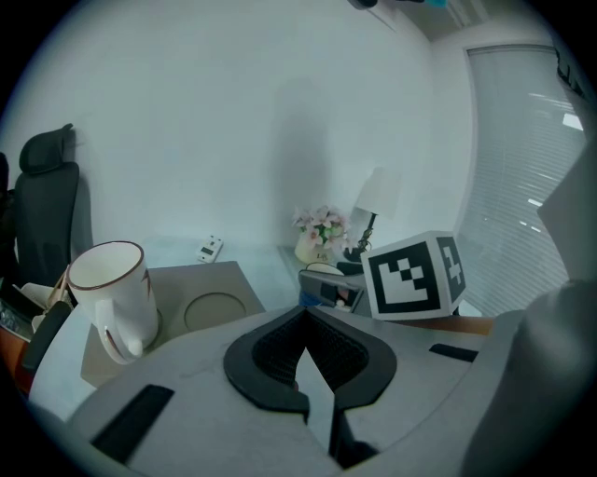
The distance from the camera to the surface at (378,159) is 52.2 centimetres.
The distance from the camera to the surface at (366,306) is 12.8 centimetres.
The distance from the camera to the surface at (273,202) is 45.2 centimetres.
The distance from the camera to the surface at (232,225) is 43.3 centimetres.
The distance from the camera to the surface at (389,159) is 54.0 centimetres.
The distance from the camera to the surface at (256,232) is 47.1 centimetres.
